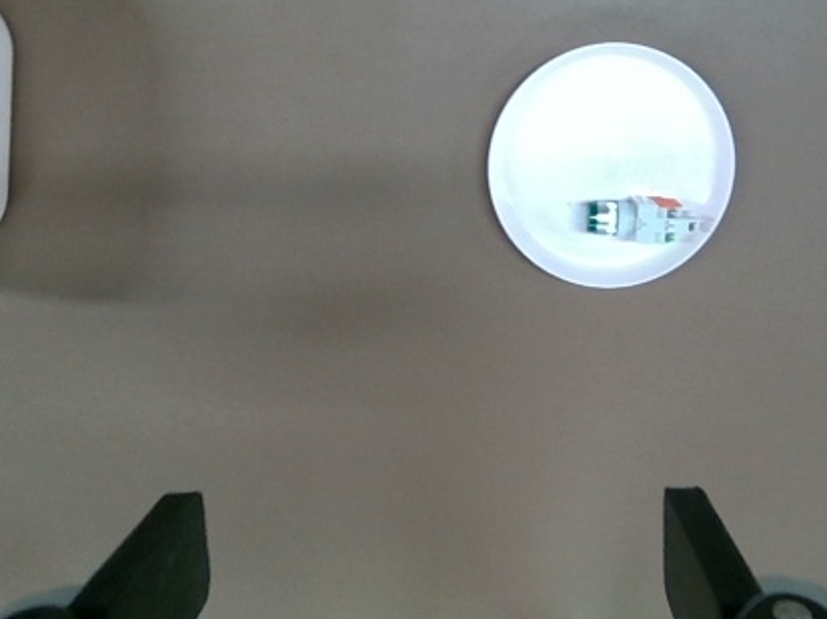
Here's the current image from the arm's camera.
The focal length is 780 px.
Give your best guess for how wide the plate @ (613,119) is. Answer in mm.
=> 185 mm.
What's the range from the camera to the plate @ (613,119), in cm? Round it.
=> 58 cm.
